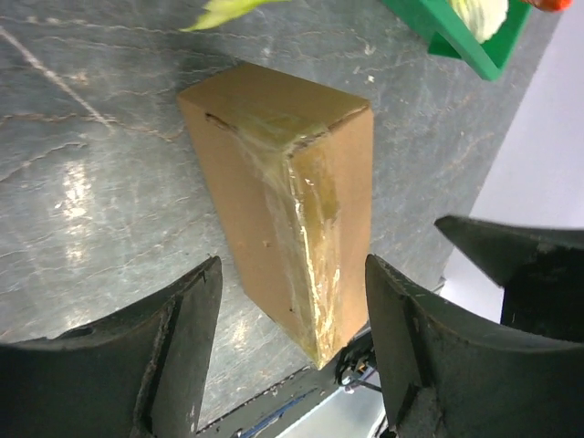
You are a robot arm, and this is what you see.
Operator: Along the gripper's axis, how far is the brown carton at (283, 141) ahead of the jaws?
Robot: Approx. 3.0cm
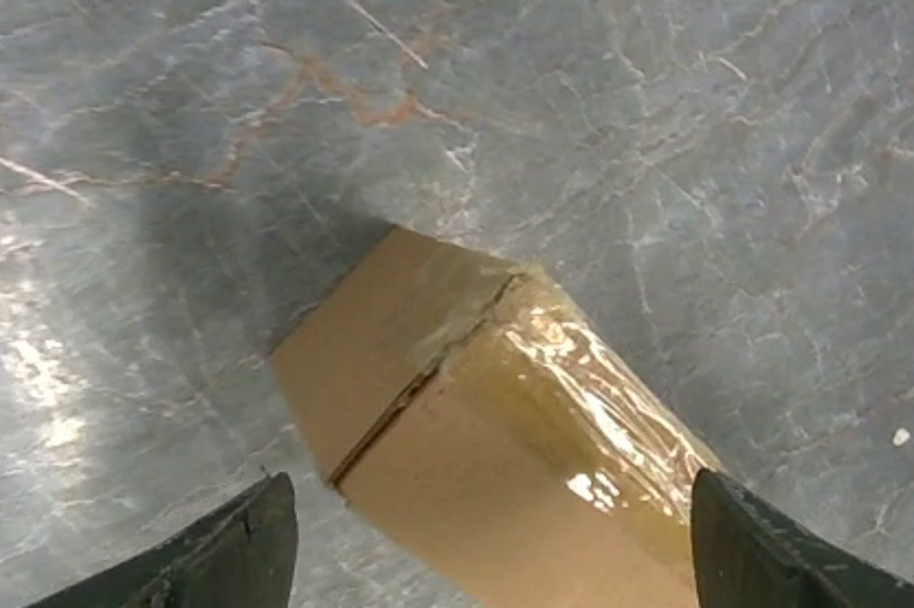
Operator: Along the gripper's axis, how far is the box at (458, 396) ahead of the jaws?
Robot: Approx. 1.3cm
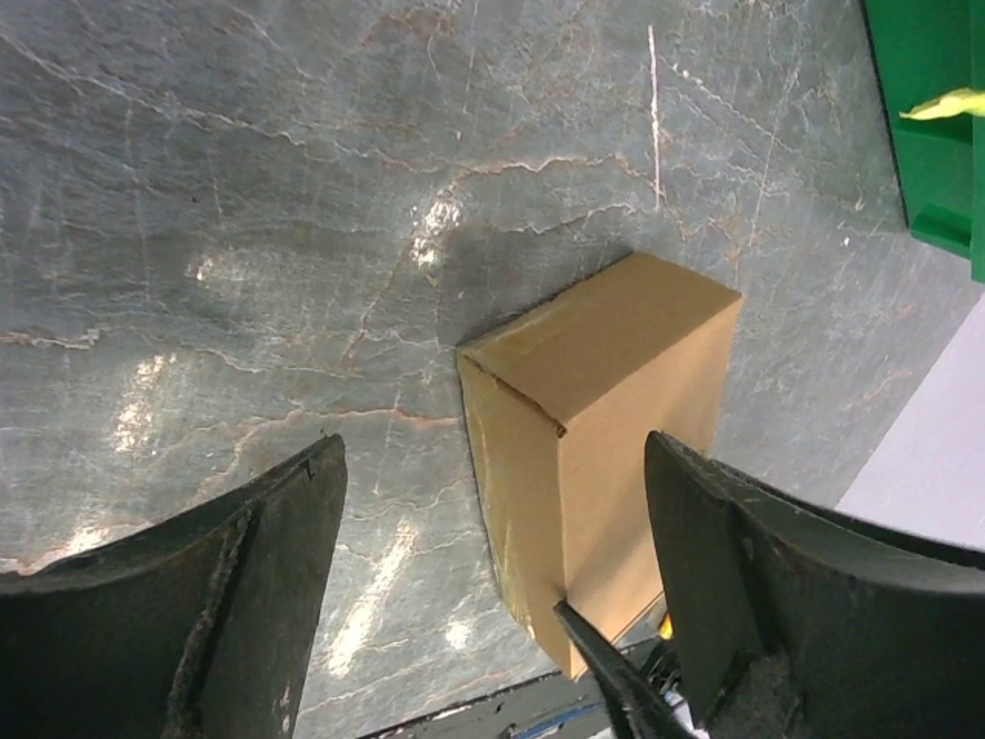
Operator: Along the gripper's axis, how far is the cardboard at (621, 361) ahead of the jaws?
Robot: Approx. 4.8cm
